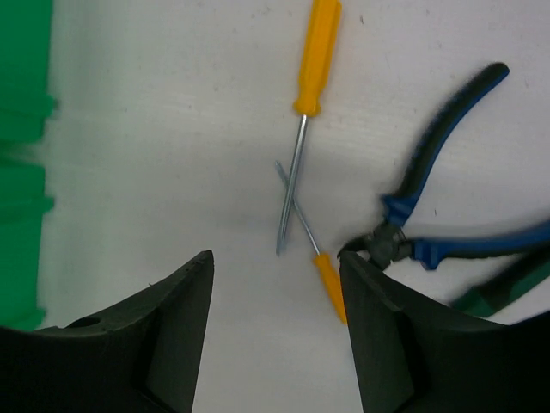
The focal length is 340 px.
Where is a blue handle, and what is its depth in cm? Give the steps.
Location: (400, 204)
Opposite edges: (386, 219), (493, 64)
Apparent size = sqrt((493 - 386)^2 + (219 - 64)^2) = 188 px
True size: about 10.8 cm
Depth = focal length * true size / apparent size = 340 * 10.8 / 188 = 19.5 cm
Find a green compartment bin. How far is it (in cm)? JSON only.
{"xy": [23, 202], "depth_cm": 21.5}
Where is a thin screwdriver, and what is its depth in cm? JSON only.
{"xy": [329, 275], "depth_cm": 22.3}
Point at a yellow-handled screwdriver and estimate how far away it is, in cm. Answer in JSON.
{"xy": [323, 21], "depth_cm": 19.5}
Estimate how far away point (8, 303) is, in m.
0.22
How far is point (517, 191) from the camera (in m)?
0.21
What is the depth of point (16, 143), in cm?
23.1
